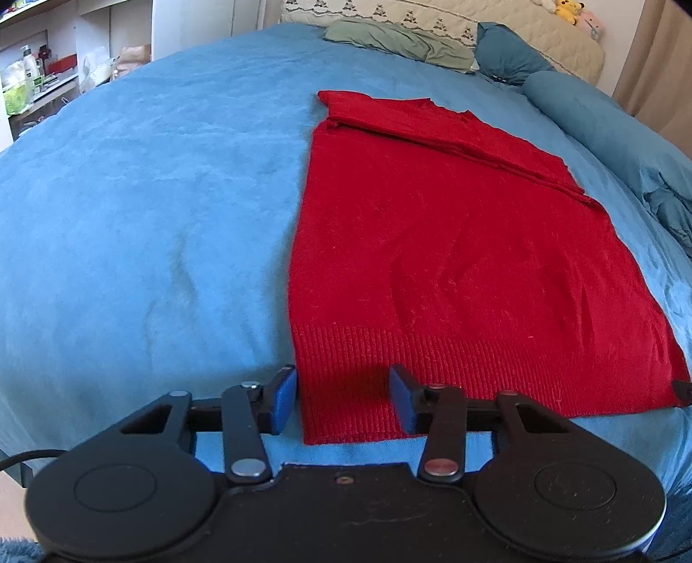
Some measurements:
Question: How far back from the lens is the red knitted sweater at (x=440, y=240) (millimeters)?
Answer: 231 millimeters.

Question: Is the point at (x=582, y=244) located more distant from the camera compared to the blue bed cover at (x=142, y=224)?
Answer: Yes.

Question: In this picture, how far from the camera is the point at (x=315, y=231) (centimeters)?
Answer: 21.4 centimeters.

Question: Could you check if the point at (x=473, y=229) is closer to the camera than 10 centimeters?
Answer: No.

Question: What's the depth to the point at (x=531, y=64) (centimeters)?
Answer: 111.7 centimeters.

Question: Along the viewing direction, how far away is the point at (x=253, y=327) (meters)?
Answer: 0.159 meters.

